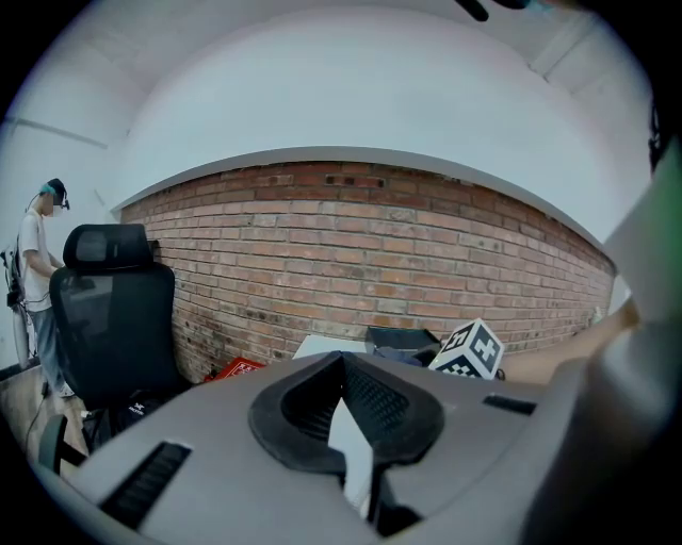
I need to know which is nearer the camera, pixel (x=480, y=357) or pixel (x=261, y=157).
pixel (x=480, y=357)
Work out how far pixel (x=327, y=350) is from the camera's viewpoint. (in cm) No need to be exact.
54 cm
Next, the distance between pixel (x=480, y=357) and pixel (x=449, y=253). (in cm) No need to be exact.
50 cm
